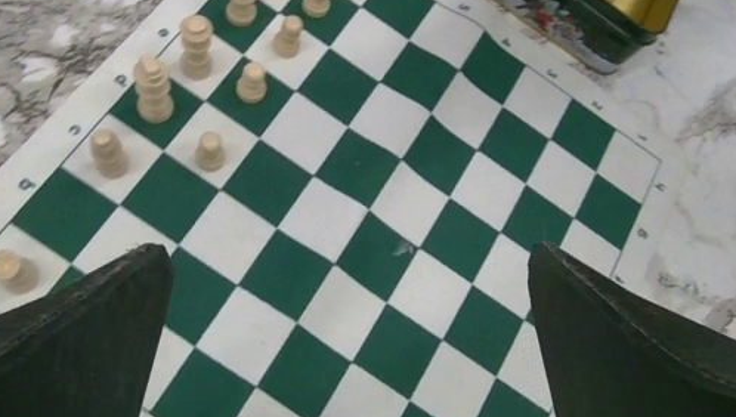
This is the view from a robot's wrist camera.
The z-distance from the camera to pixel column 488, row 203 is thirty-eight centimetres.
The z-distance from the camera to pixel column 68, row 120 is thirty-four centimetres.
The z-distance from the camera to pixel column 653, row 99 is forty-four centimetres.
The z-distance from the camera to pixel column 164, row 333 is thirty-two centimetres.
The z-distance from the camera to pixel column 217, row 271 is thirty-four centimetres.
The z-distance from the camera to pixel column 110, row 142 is thirty centimetres.
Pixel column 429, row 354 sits thirty-five centimetres from the camera.
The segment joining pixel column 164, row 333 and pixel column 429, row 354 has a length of fourteen centimetres.
